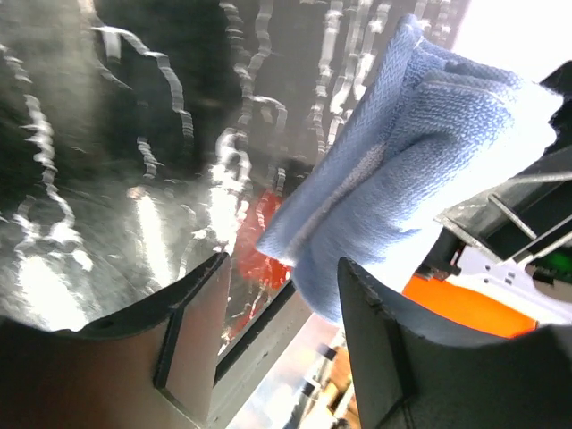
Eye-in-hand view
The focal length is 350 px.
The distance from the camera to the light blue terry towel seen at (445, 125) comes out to 121 mm.
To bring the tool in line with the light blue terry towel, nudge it right.
